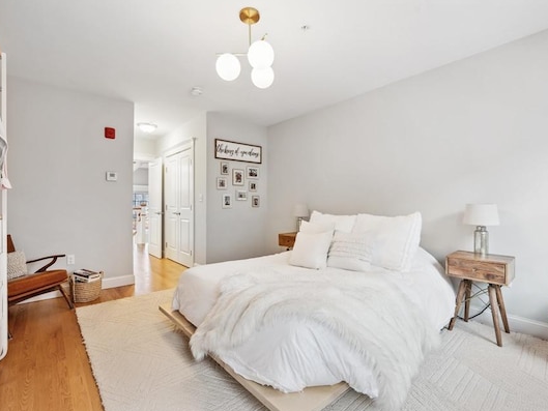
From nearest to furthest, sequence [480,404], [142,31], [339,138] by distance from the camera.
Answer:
[480,404] < [142,31] < [339,138]

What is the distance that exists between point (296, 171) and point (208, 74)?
200 cm

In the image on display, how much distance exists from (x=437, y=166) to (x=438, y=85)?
2.68 feet

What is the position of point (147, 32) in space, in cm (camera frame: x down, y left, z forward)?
(-139, 102, 230)

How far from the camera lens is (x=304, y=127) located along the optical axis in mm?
4375

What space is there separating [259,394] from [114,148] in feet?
11.4

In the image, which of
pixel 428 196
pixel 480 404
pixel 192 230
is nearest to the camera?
pixel 480 404

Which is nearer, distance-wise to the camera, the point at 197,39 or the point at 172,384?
the point at 172,384

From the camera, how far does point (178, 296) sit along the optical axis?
2376 mm

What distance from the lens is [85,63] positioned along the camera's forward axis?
9.17 ft

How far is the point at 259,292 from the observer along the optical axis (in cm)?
175

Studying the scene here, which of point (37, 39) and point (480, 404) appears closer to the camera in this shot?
point (480, 404)

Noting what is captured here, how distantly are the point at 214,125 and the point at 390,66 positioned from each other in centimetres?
254

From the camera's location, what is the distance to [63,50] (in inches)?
101

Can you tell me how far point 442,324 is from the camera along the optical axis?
2.28 metres

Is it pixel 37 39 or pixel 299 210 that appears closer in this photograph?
pixel 37 39

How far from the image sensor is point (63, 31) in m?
2.28

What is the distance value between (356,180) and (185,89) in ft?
7.86

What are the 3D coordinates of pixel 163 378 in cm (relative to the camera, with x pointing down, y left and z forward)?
(110, 70, 180)

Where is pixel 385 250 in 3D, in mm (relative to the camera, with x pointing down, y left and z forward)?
(386, -968, 2468)

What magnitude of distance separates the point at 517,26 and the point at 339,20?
1.43 meters

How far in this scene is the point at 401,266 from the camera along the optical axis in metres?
2.38

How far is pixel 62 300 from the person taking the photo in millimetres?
3278
